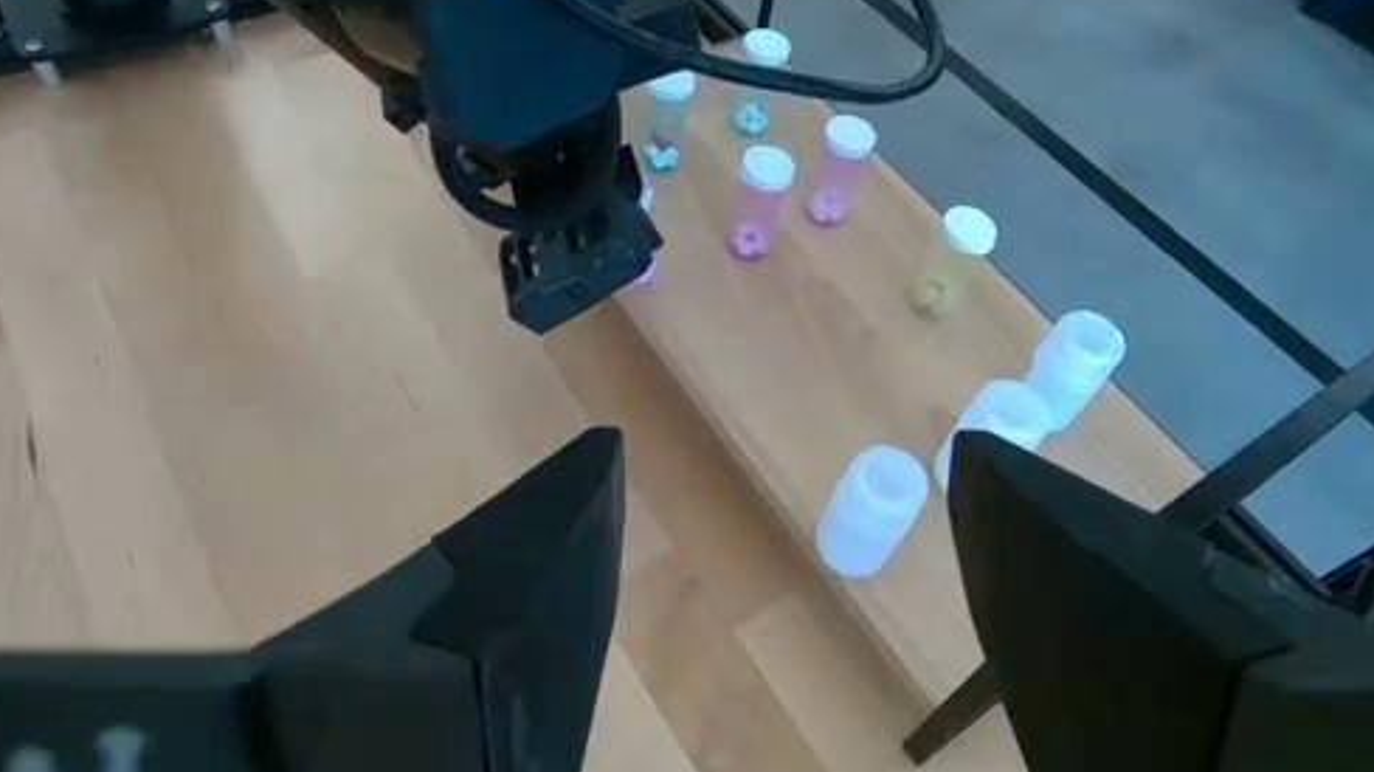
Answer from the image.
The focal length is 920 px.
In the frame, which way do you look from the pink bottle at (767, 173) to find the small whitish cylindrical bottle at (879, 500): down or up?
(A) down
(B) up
A
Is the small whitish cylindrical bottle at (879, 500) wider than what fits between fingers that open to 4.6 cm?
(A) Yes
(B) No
B
